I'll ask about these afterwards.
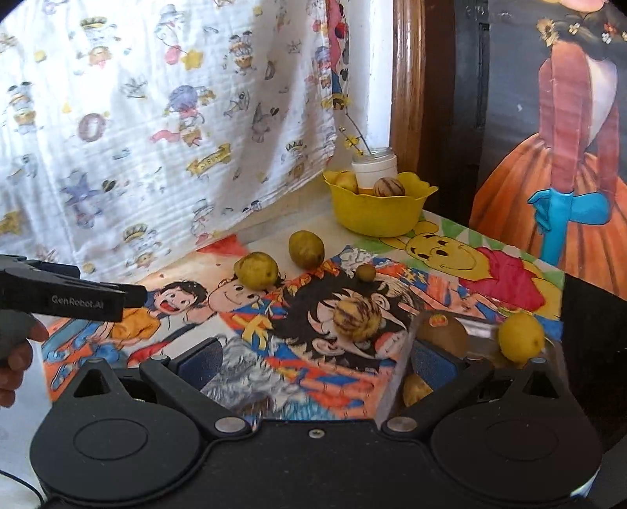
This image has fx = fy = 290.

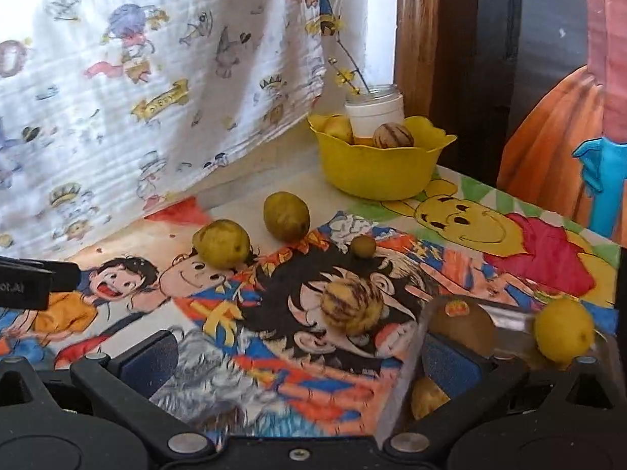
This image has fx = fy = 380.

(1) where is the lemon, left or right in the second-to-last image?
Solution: Right.
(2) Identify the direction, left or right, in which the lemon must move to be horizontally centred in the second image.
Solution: Left.
